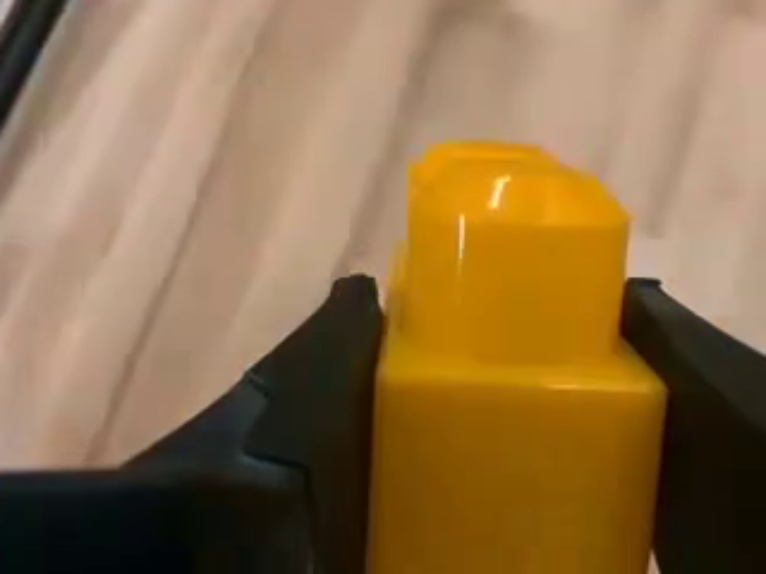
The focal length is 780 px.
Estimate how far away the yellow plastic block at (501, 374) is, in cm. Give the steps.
Real span ≈ 3.1 cm
Endpoints: (380, 370), (660, 381)
Span in the image = sqrt((660 - 380)^2 + (381 - 370)^2) = 280 px
Distance = focal length * real span / span in the image = 780 * 3.1 / 280 = 8.6 cm
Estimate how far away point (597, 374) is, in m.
0.083
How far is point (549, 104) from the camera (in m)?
0.483
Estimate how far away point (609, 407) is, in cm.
8.1
